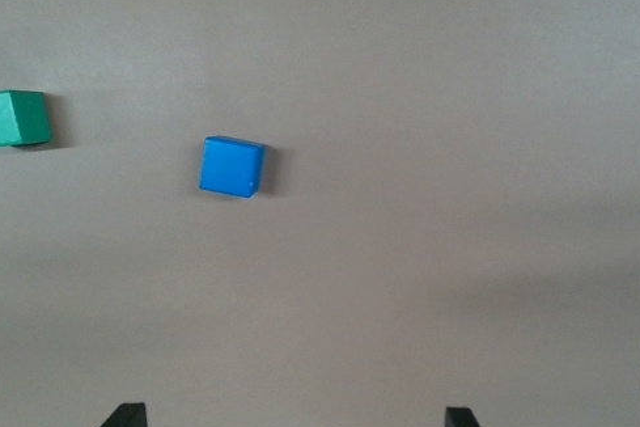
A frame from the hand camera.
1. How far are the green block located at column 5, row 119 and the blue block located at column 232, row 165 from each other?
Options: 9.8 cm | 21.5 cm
21.5 cm
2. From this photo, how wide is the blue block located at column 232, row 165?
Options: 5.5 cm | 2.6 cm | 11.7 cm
5.5 cm
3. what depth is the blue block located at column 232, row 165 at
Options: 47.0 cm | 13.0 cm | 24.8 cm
47.0 cm
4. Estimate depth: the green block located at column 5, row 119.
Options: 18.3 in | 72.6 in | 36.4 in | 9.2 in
18.3 in
